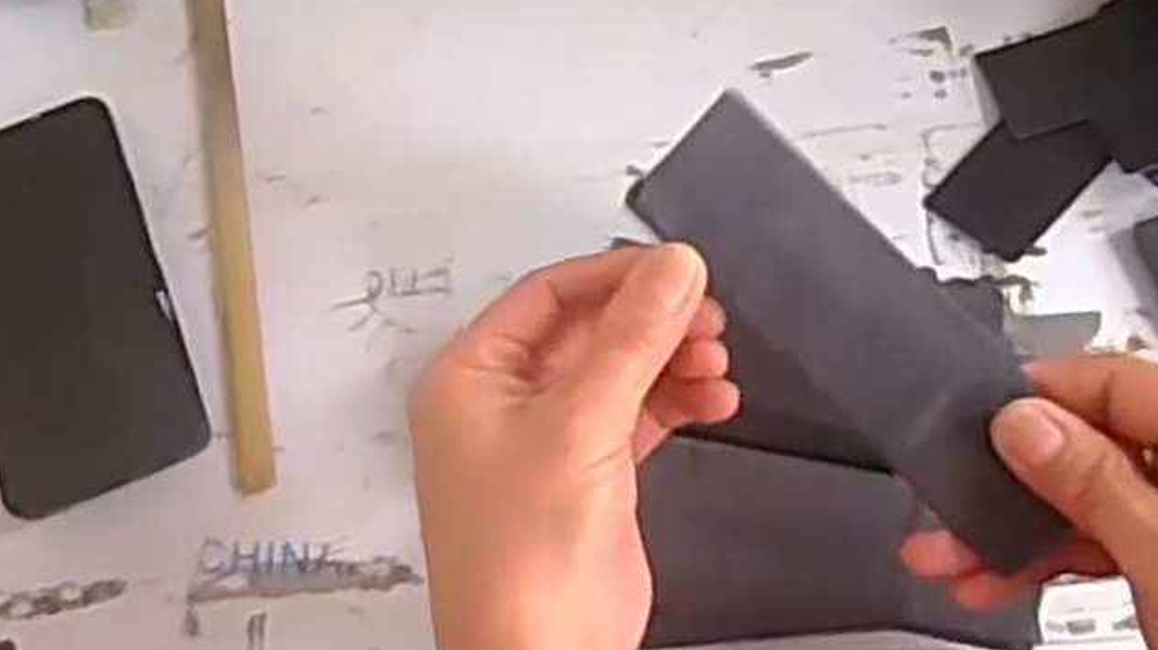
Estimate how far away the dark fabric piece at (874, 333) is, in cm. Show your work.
Endpoints: (676, 143), (1070, 528)
True span ≈ 15.3 cm
Span in the image = √((1070 − 676)² + (528 − 143)²) = 551 px
Focal length ≈ 1420 px
Depth = focal length × true span / span in the image = 1420 × 15.3 / 551 = 39.4 cm
